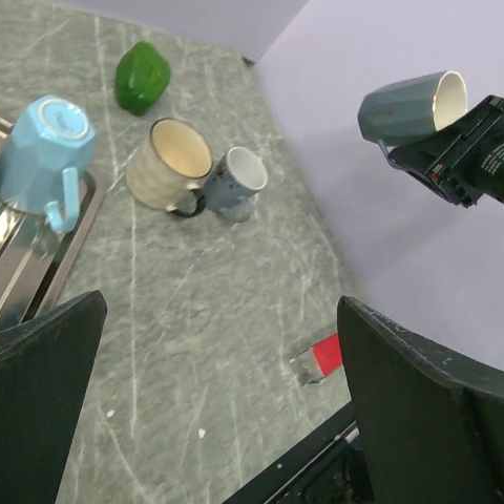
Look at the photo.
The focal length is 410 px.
Imagine arms parked at each side of the frame. Which arm, right or left, would need to stretch more to reach the light blue mug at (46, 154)?
Right
Would the light blue mug mostly fit inside a crop of the image's left half?
Yes
To blur out the part of the metal tray at (7, 265) for privacy, which half of the image should I blur, right or left?
Left
If the camera pans left, will the metal tray at (7, 265) drift toward the middle of the frame?
Yes
